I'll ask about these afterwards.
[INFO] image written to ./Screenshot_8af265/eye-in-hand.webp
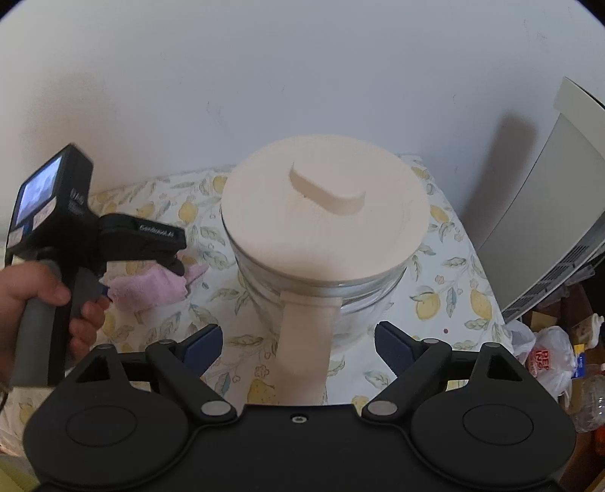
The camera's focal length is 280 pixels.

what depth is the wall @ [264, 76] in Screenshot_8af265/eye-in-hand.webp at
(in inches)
The depth is 15.4 inches.
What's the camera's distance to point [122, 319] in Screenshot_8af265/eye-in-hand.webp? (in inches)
Approximately 13.1 inches.
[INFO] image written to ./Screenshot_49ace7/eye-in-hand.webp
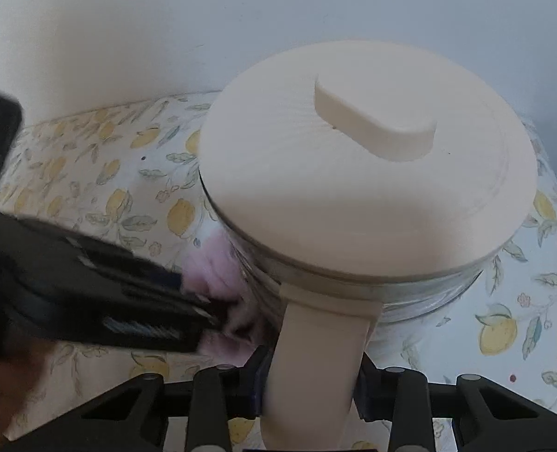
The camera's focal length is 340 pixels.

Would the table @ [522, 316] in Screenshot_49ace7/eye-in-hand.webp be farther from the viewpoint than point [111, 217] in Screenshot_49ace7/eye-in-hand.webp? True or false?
false
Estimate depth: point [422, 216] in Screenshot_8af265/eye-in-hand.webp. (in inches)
It's 7.8 inches away.
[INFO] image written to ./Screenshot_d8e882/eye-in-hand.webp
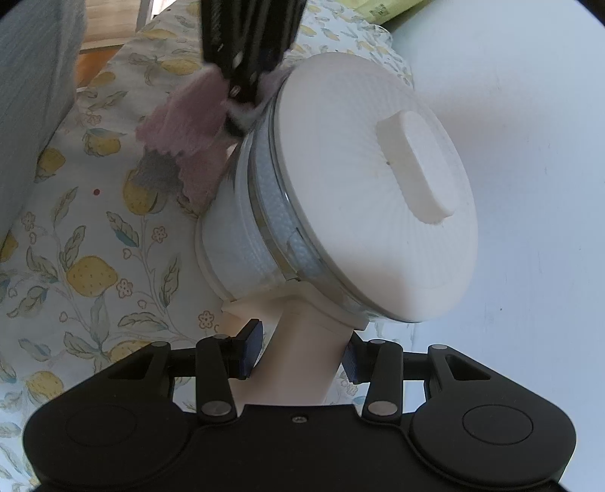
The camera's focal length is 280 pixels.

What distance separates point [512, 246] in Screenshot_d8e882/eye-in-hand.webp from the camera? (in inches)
Maybe 12.3 inches.
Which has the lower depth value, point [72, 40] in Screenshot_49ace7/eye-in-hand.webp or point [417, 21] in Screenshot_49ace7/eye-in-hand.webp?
The nearer one is point [417, 21] in Screenshot_49ace7/eye-in-hand.webp.
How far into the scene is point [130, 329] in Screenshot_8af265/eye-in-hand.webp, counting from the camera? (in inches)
The depth is 12.7 inches.
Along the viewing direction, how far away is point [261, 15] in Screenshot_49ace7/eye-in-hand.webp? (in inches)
It's 15.7 inches away.
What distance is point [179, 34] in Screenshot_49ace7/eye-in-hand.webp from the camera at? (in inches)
Maybe 17.3 inches.
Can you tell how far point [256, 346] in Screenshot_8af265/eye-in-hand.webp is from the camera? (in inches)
Point [256, 346] in Screenshot_8af265/eye-in-hand.webp sits about 12.4 inches away.
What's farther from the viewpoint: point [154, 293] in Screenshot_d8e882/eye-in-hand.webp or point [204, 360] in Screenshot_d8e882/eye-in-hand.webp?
Point [154, 293] in Screenshot_d8e882/eye-in-hand.webp.
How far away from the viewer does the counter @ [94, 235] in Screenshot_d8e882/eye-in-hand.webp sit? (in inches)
Depth: 7.1 inches.
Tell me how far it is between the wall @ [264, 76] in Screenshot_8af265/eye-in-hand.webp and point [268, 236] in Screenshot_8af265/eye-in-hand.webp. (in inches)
Estimated: 14.0 inches.
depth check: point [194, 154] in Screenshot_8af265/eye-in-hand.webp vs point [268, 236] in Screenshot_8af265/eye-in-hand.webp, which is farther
Point [194, 154] in Screenshot_8af265/eye-in-hand.webp, by depth.
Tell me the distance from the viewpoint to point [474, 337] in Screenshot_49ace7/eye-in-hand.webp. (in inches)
Depth: 10.1 inches.
